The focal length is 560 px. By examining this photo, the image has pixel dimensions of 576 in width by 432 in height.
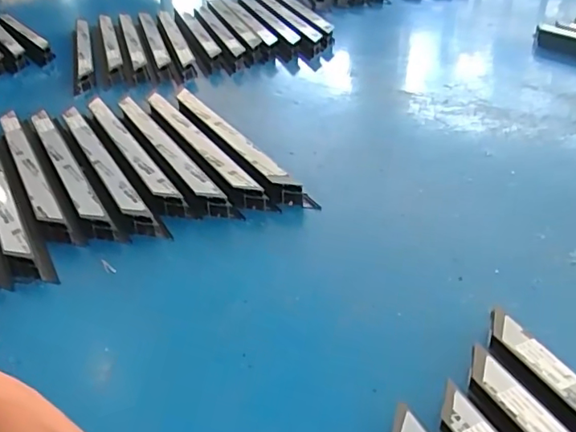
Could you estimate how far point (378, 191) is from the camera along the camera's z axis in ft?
3.436

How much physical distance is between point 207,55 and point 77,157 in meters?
0.653

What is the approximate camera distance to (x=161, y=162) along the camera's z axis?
1.079m

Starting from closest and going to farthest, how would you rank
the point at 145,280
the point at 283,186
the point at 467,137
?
the point at 145,280 < the point at 283,186 < the point at 467,137

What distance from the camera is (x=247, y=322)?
820 mm

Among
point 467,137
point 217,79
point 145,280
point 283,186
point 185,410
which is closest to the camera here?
point 185,410

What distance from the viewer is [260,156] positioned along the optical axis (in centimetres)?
105.6

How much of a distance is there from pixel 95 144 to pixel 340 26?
1.302 meters

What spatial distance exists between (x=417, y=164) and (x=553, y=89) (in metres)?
0.531

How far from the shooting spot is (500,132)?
121.6 cm

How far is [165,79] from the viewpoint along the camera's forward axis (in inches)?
60.50

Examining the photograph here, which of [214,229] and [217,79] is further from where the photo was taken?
[217,79]

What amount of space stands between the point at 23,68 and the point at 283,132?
2.863 feet

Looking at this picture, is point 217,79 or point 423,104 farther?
point 217,79

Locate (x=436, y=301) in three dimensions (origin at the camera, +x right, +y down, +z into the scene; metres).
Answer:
(0.218, 0.126, 0.828)

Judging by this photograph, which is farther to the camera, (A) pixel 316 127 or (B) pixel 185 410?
(A) pixel 316 127

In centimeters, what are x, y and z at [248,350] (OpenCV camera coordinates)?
(-5.6, 19.1, 78.9)

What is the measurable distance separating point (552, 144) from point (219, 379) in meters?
0.845

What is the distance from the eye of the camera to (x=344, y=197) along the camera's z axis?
1030 mm

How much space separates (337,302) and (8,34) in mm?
1513

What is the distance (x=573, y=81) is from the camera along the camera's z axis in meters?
1.407

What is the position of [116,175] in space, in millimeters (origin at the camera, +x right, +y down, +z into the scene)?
(-321, -76, 1031)

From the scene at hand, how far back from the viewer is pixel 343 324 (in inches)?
31.73
